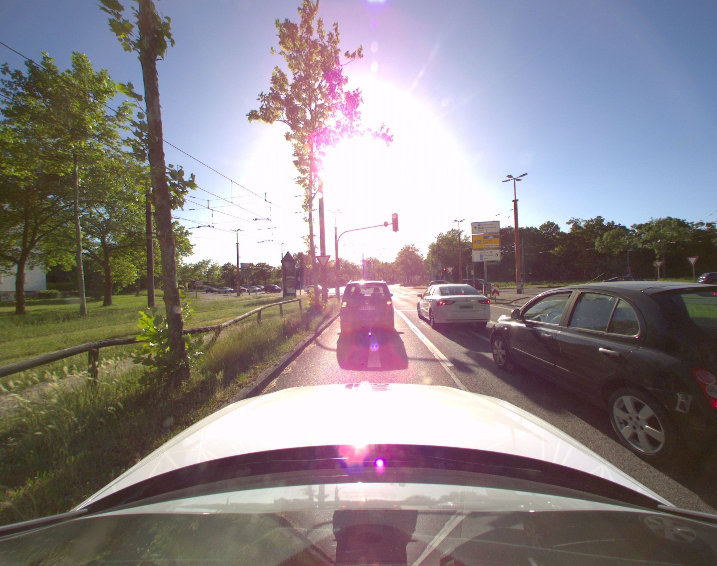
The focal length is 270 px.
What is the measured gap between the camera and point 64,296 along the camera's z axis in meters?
38.2

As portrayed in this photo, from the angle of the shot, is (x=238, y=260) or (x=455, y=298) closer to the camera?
(x=455, y=298)

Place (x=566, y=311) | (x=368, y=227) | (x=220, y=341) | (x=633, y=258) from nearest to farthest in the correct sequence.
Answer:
(x=566, y=311)
(x=220, y=341)
(x=368, y=227)
(x=633, y=258)

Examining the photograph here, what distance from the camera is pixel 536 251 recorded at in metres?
59.4

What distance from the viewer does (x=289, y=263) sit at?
30.3 metres

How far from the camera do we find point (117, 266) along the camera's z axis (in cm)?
2807

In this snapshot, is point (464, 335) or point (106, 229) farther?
point (106, 229)

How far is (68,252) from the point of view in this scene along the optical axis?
27.8 meters

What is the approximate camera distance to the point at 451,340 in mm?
7041

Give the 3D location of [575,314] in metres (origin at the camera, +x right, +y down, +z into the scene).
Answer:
(2.59, 0.40, 3.27)

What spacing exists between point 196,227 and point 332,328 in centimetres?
1292

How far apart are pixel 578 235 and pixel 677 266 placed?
16.9 metres

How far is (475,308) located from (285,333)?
5.64 meters

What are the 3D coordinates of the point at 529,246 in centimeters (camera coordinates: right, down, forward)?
(3725, -779, 6009)

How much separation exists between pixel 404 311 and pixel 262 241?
14177 mm

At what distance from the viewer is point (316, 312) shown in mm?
11983

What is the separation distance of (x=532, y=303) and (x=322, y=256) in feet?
38.5

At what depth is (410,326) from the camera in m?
9.26

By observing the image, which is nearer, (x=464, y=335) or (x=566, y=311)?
(x=566, y=311)

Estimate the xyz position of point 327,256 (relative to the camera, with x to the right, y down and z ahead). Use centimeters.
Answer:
(-195, -136, 1471)

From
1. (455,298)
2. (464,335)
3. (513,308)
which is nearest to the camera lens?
(513,308)

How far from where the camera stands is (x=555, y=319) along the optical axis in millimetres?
3463

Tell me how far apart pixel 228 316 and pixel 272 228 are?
1082cm
